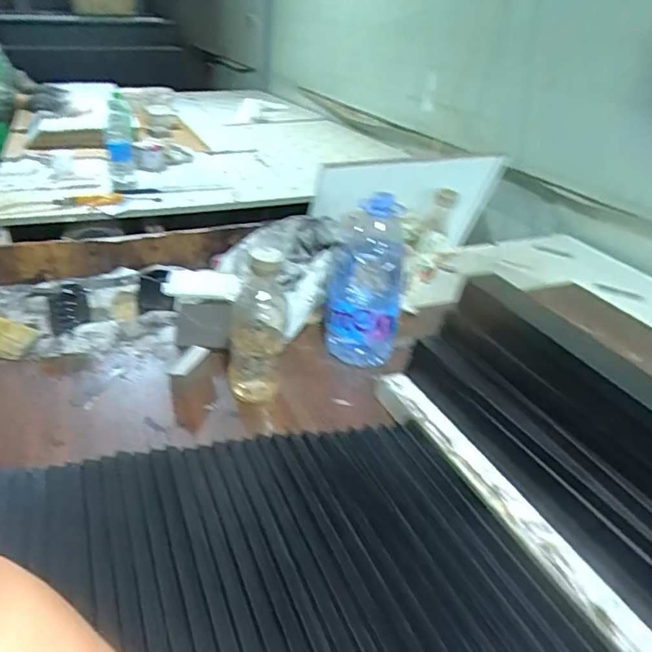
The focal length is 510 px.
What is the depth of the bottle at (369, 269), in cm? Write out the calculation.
Edge pixels: (374, 193), (357, 367)
Actual size: about 25.8 cm
Size in the image = sqrt((374 - 357)^2 + (367 - 193)^2) = 175 px
Depth = focal length * actual size / size in the image = 510 * 25.8 / 175 = 75.2 cm
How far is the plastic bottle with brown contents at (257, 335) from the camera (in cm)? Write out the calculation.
Edge pixels: (264, 247), (251, 403)
Actual size: about 20.2 cm
Size in the image = sqrt((264 - 251)^2 + (403 - 247)^2) = 157 px
Depth = focal length * actual size / size in the image = 510 * 20.2 / 157 = 65.6 cm
